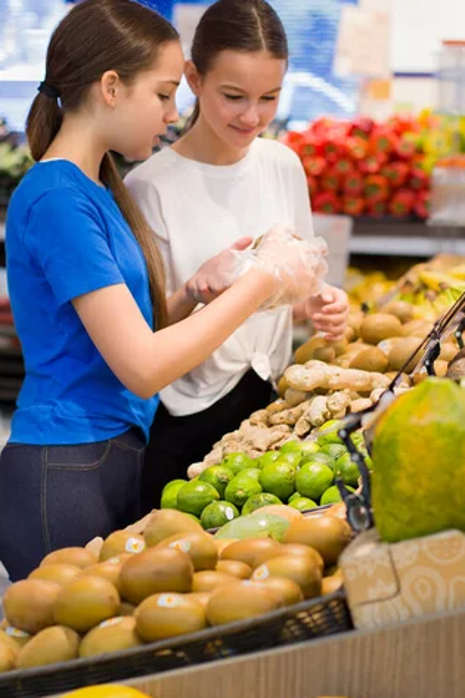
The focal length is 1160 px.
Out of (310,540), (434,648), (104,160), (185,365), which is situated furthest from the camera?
(104,160)

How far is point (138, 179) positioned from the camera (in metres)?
2.52

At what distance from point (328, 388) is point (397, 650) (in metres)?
1.24

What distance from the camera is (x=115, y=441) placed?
2098 mm

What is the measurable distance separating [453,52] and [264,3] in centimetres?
340

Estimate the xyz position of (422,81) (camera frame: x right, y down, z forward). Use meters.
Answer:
(1.49, -2.10, 9.09)

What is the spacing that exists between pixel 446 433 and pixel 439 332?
0.73 meters

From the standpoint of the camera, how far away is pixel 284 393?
8.12 ft

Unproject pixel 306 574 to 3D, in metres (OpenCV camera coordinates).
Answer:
(0.08, 0.24, 1.23)

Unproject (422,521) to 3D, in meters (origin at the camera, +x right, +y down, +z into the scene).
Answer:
(0.18, 0.17, 1.12)

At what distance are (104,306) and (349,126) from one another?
4.59 m

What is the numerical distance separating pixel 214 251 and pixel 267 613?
4.80 feet

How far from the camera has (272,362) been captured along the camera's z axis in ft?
8.78

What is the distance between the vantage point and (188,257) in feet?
8.24

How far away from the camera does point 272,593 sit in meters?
1.17

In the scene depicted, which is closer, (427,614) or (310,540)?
(427,614)

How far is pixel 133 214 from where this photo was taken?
2237mm

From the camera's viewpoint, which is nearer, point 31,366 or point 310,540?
point 310,540

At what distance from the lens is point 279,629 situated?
3.85 feet

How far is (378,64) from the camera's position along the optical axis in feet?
19.9

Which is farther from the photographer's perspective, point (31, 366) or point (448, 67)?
point (448, 67)

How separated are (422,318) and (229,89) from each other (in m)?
0.87

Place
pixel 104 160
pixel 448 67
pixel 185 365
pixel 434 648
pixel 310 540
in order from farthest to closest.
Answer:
pixel 448 67, pixel 104 160, pixel 185 365, pixel 310 540, pixel 434 648
